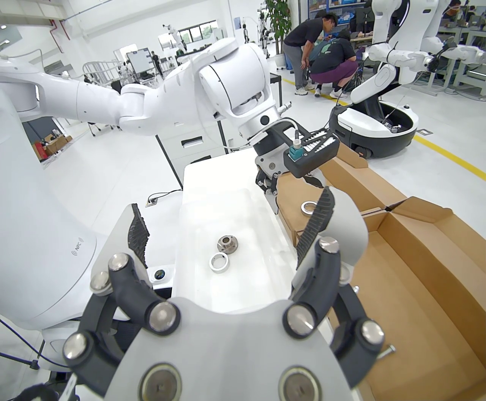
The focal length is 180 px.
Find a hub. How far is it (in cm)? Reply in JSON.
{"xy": [226, 242], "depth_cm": 48.8}
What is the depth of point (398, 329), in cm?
28.2
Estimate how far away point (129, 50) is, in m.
5.166
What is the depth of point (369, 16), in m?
2.599
